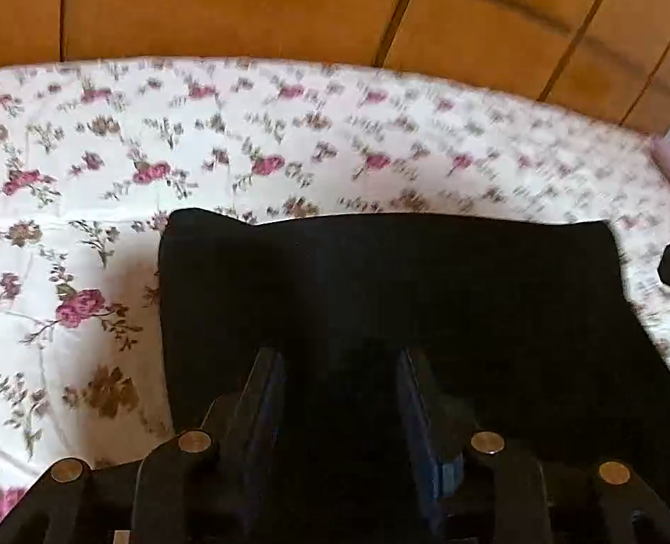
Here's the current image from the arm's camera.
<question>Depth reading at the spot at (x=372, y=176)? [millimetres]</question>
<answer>343 millimeters</answer>
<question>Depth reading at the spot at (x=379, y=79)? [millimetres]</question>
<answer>468 millimeters</answer>
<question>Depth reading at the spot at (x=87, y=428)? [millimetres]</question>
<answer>166 millimeters</answer>
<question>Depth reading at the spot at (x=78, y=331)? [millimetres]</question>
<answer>193 millimeters</answer>
